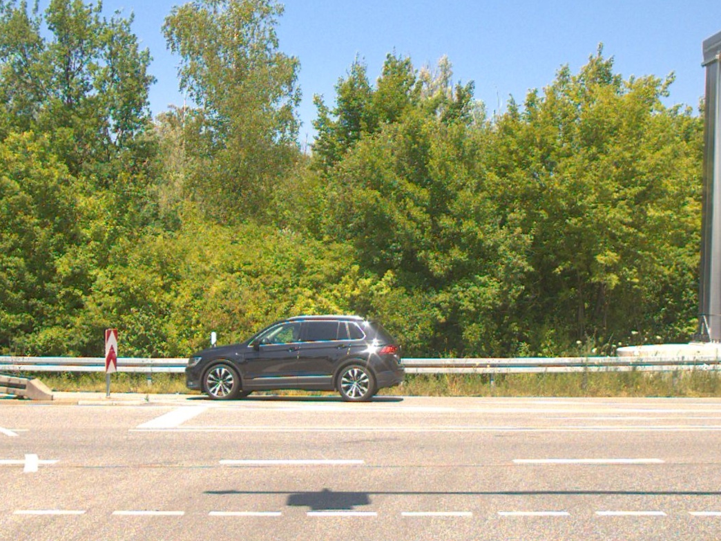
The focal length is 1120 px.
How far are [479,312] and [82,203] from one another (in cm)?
1082

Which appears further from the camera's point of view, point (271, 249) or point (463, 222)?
point (271, 249)

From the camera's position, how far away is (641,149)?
90.4 feet

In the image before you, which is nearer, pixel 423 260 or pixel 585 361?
pixel 585 361

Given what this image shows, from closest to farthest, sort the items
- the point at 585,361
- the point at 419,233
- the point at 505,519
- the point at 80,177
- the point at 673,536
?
the point at 673,536, the point at 505,519, the point at 585,361, the point at 419,233, the point at 80,177

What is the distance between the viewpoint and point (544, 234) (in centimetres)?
2833

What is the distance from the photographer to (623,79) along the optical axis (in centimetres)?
3029

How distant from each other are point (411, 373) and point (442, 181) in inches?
244

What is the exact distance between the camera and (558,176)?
85.7 ft

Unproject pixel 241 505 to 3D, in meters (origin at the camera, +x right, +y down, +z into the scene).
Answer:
(-0.92, 1.72, 8.57)

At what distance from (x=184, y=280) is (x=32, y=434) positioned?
15.7 metres

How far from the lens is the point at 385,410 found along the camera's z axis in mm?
18554

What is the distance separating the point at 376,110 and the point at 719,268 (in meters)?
10.4

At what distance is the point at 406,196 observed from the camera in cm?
2761

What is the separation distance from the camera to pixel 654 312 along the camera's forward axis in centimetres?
3321

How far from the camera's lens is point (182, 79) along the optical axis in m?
37.0

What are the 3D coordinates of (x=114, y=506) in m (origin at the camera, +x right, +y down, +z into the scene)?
(-1.82, 1.67, 8.22)

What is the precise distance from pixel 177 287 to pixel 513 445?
17.6m

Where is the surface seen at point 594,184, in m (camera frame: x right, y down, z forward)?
(5.71, -1.99, 27.42)

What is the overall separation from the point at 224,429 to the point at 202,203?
87.4ft

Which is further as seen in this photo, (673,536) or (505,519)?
(505,519)

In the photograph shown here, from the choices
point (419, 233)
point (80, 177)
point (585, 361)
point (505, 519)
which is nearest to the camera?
point (505, 519)

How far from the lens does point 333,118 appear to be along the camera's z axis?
3286 cm
